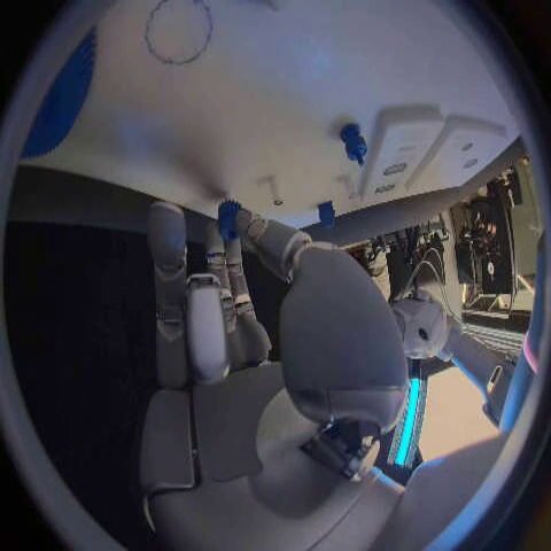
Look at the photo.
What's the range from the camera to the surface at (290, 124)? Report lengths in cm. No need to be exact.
7 cm.

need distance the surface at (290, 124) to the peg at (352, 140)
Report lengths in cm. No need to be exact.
4 cm.

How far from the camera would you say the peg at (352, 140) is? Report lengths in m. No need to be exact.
0.07 m.

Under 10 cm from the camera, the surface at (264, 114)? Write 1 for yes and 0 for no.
1

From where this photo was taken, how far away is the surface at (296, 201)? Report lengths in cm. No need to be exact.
17 cm.

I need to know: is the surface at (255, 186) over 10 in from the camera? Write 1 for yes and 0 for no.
0

